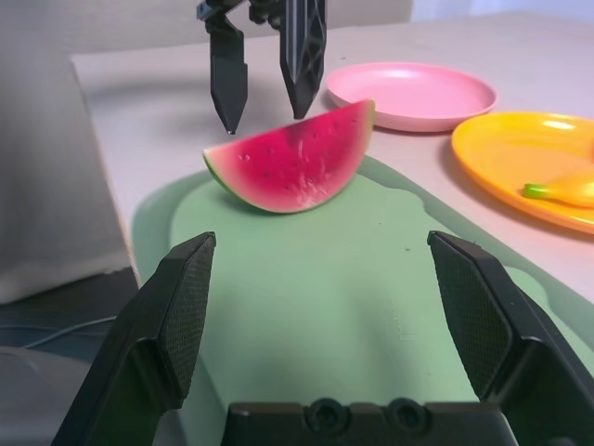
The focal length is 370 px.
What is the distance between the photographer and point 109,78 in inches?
18.30

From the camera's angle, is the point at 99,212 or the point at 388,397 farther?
the point at 99,212

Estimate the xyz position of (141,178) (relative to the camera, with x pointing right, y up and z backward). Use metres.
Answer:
(-0.118, 0.034, -0.286)

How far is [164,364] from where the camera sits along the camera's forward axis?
0.081m

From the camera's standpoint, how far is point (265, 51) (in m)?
0.577

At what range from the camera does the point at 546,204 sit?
25.9cm

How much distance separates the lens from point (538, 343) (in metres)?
0.074

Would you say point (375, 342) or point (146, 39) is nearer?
point (375, 342)

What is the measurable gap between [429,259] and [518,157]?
164 millimetres

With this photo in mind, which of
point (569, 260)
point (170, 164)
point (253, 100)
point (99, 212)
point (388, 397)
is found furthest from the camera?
point (99, 212)

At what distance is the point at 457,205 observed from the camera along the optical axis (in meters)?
0.268

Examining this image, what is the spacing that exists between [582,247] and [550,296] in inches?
2.31

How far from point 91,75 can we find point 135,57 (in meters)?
0.088

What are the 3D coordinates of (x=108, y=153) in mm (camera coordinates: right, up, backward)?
(-160, 60, -316)

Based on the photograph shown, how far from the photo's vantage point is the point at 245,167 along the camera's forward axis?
8.69 inches

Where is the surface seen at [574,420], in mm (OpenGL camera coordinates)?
(52, -36, -67)

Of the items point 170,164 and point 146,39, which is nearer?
point 170,164

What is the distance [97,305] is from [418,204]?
1144mm

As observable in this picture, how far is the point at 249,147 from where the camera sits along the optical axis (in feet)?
0.711

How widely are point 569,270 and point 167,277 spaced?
23.4 cm

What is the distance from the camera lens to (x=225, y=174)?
21.7 cm

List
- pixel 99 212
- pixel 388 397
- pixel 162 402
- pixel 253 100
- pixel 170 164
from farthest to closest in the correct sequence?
pixel 99 212 > pixel 253 100 > pixel 170 164 > pixel 388 397 > pixel 162 402

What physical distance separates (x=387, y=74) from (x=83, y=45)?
2.302 ft
